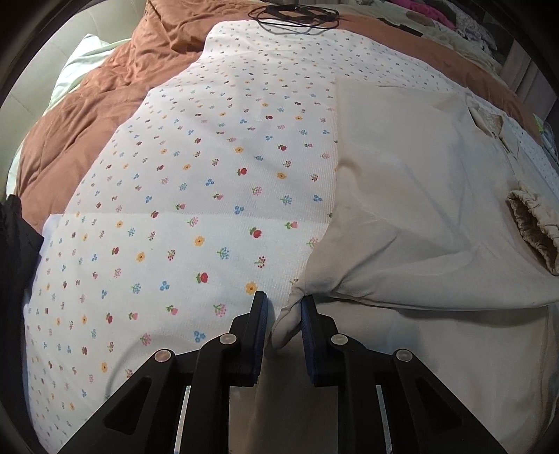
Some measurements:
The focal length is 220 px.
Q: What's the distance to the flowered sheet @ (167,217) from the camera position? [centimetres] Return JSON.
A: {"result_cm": 14.3}
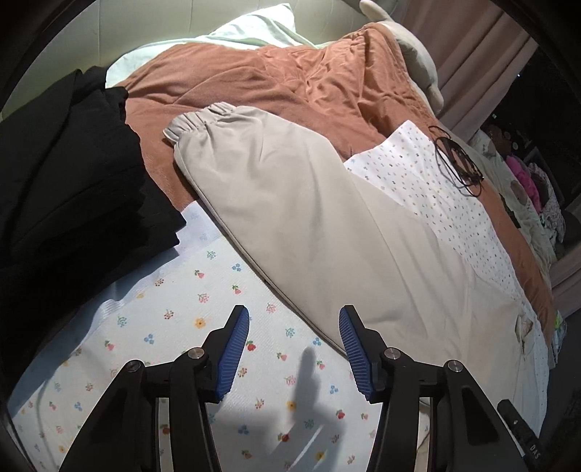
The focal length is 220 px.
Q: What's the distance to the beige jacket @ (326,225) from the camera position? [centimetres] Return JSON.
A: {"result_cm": 21.4}
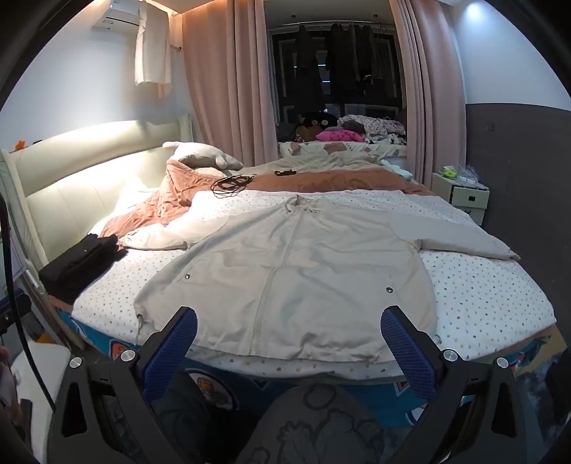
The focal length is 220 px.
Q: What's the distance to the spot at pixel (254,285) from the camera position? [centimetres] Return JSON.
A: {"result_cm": 43.1}
